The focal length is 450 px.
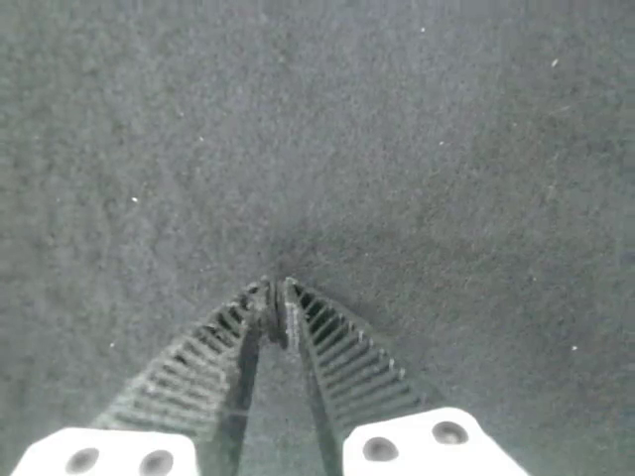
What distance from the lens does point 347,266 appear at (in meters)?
0.15

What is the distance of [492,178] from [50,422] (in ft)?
0.57

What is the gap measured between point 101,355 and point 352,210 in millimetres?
100

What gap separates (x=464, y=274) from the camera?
0.494ft

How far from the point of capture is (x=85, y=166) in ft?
0.48

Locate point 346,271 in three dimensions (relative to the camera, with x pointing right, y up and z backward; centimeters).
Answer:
(1.2, -1.3, -15.1)

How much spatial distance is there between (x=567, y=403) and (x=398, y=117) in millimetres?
115

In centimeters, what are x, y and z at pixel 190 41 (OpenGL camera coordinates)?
(-3.7, 5.8, -13.9)

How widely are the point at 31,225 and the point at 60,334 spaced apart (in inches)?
1.52

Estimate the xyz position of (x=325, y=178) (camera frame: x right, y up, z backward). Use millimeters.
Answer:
(5, 17, -146)

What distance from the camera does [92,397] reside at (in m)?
0.16

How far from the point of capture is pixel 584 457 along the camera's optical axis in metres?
0.16

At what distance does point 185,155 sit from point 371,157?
0.06m

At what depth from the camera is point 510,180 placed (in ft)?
0.47

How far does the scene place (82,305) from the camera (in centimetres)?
15.4

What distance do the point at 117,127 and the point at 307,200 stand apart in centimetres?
6.4

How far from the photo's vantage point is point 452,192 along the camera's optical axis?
146 mm

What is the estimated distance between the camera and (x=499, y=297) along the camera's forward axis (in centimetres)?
15.2
